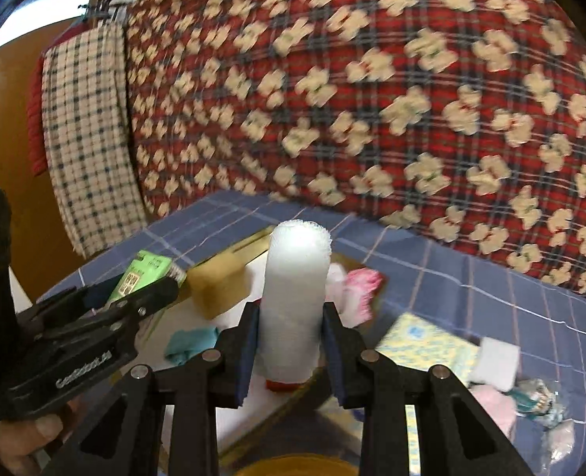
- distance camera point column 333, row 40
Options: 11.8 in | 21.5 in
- 11.8 in
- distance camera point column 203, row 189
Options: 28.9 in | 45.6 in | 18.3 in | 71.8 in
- 28.9 in
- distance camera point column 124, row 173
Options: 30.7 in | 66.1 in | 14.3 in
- 30.7 in
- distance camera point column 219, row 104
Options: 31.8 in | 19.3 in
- 19.3 in
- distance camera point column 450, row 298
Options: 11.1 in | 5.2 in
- 11.1 in
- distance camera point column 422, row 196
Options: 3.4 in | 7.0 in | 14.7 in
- 14.7 in
